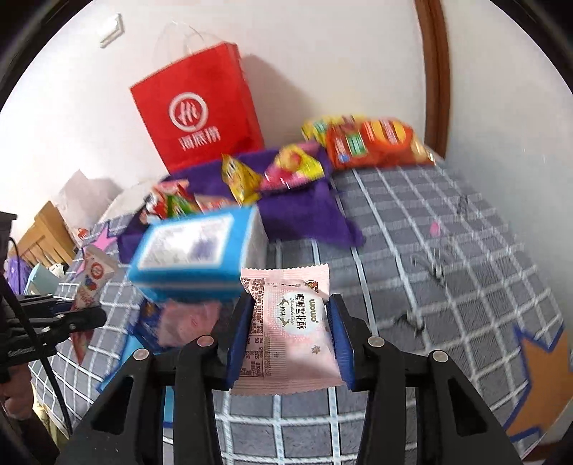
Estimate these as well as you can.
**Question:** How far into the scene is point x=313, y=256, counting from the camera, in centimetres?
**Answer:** 24.6

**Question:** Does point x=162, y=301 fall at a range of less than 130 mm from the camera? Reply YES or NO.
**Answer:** NO

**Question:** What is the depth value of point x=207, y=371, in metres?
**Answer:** 0.064

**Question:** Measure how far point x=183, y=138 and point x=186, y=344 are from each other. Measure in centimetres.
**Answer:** 45.3

